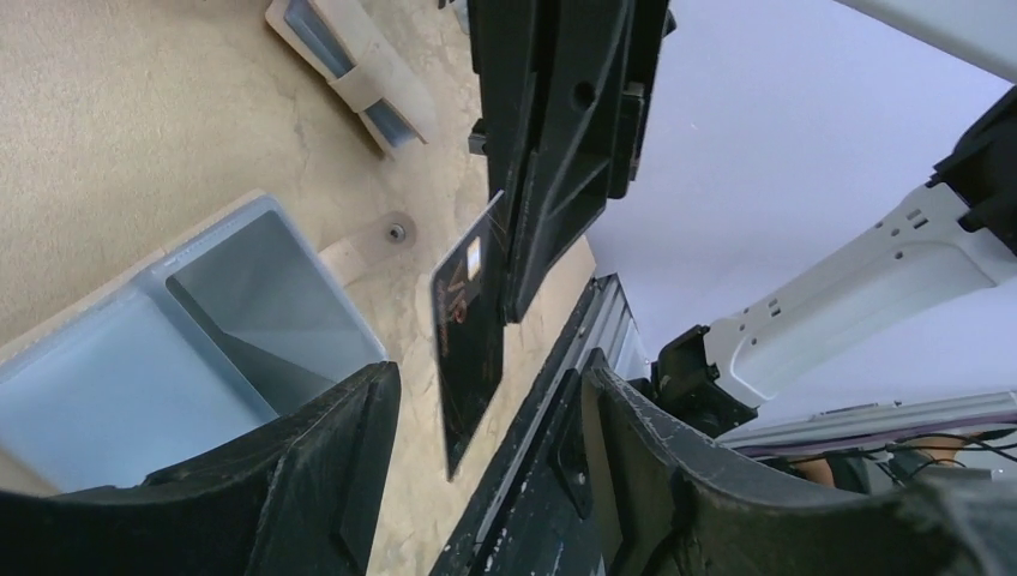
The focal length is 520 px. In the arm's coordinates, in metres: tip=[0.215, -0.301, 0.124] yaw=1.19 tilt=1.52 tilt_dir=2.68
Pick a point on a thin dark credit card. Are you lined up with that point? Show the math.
Thin dark credit card: at (468, 276)
Going straight down, the gripper lands at: (456, 385)
Error right in the picture ≈ -0.015 m, after correcting for the viewing angle (in raw pixels, the point is right of the landing spot)
Error up in the picture ≈ 0.025 m
Picture right, in the arm's axes = (cos(yaw), sin(yaw)) = (cos(1.19), sin(1.19)) = (0.372, 0.928)
Picture up, in the arm's axes = (-sin(yaw), cos(yaw)) = (-0.928, 0.372)
Move = error right × picture right + error up × picture up = -0.015 × (0.372, 0.928) + 0.025 × (-0.928, 0.372) = (-0.029, -0.005) m
Goal = tip + move = (0.215, -0.301) + (-0.029, -0.005) = (0.186, -0.306) m
Length of the move = √((-0.029)² + (-0.005)²) = 0.029 m
Lined up (within 0.02 m)? 0.029 ≥ 0.02, so no
